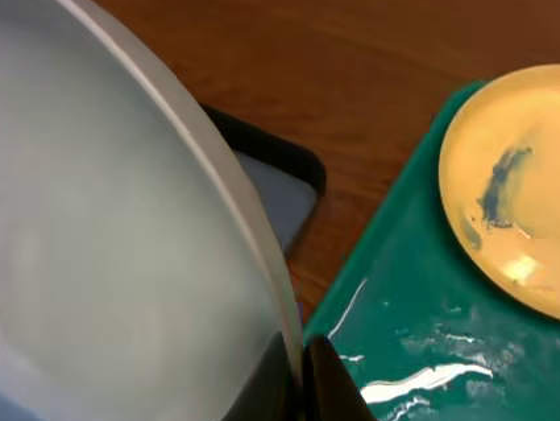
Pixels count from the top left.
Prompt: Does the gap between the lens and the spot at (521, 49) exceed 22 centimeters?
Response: Yes.

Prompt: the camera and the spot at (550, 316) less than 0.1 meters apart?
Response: No.

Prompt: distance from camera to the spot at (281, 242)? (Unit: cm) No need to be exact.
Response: 29 centimeters from the camera.

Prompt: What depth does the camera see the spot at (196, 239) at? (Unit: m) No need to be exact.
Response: It's 0.10 meters away.

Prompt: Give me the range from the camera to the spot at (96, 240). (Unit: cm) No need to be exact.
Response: The camera is 12 centimeters from the spot at (96, 240).

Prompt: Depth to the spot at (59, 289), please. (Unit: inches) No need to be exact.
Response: Somewhere near 5 inches.

